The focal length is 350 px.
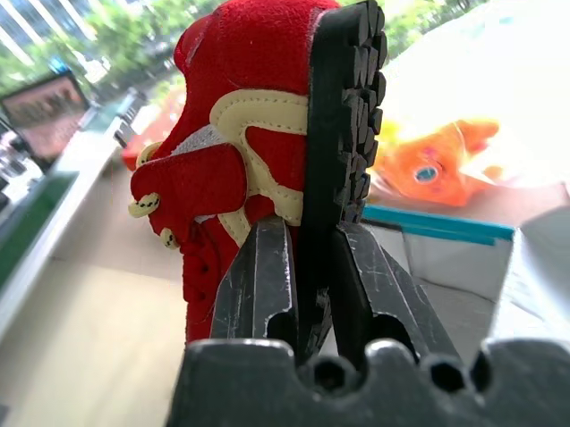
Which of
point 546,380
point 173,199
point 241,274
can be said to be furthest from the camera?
point 173,199

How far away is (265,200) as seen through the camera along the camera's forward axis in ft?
0.32

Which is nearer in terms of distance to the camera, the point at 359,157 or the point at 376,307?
the point at 376,307

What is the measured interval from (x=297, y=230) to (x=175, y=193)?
53 mm

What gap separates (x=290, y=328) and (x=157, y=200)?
3.50 inches

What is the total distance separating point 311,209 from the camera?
0.09 metres

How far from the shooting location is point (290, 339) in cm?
6.4

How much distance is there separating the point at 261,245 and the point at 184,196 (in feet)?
0.18

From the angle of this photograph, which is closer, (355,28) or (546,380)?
(546,380)

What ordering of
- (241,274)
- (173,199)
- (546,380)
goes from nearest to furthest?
(546,380)
(241,274)
(173,199)

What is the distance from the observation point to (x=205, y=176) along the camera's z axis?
108 mm

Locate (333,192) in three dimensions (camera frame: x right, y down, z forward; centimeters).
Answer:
(1.2, -0.5, 8.5)

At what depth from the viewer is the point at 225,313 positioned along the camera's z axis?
0.06 meters

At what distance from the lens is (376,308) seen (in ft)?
0.20

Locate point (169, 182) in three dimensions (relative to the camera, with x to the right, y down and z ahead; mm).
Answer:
(-41, -11, 124)

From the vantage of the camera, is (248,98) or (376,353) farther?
(248,98)

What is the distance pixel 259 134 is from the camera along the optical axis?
9.0 cm

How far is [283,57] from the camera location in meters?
0.08

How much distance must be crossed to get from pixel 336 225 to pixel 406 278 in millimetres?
23

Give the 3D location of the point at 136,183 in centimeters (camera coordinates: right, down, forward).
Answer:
(-5.9, -1.2, 14.0)

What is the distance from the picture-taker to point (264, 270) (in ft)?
0.22
